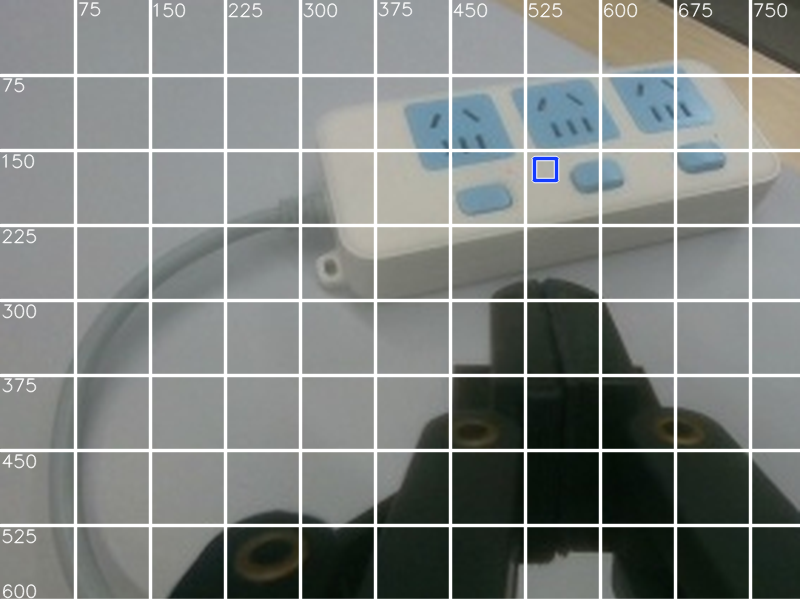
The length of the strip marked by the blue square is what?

16.7 centimeters

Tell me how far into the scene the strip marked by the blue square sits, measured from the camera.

22.2 centimeters

